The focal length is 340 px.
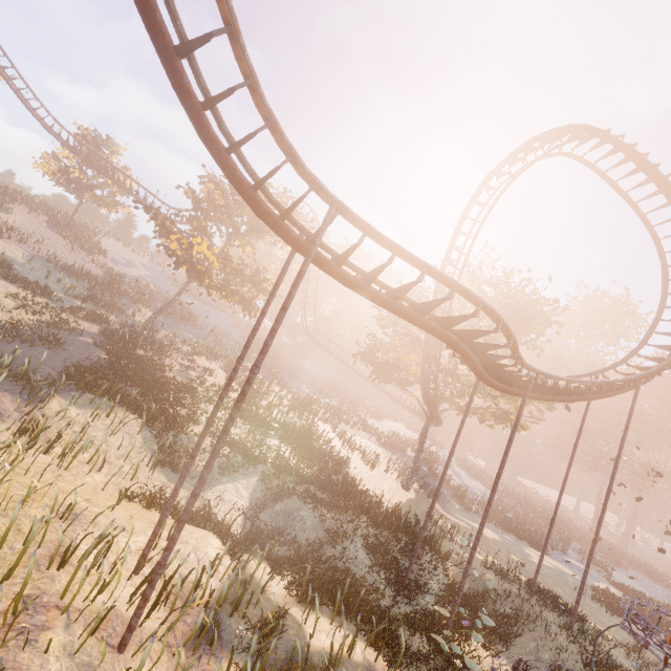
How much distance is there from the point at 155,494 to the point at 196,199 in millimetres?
21767

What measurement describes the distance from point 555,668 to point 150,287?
46.4m

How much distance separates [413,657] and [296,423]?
693 inches

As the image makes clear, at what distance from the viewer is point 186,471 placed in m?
8.25

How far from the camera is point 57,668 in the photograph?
16.9 feet

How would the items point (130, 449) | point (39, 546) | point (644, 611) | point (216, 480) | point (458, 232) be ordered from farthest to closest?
1. point (644, 611)
2. point (458, 232)
3. point (216, 480)
4. point (130, 449)
5. point (39, 546)

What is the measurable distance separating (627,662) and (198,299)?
54248mm

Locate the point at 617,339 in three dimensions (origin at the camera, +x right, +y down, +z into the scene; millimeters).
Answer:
(49872, 650, 59438)

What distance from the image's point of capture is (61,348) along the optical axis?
1742 cm

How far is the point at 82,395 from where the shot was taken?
46.8 ft

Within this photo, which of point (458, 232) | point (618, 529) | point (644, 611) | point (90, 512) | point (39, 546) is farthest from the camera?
point (618, 529)

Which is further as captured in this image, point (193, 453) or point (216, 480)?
point (216, 480)

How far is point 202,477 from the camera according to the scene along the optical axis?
6445 millimetres

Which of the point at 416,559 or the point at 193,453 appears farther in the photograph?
the point at 416,559

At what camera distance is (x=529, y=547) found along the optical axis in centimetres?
2802

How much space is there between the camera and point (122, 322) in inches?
1061

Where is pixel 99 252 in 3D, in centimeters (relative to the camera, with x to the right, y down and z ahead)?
(-2883, -1016, 4091)

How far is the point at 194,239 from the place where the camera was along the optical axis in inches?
853

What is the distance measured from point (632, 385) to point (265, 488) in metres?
18.2

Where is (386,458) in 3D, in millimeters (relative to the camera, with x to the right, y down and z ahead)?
(4807, 11647, 31719)

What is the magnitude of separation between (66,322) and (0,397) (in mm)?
11317

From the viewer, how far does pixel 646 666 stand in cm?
1421

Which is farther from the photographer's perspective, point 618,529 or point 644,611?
point 618,529
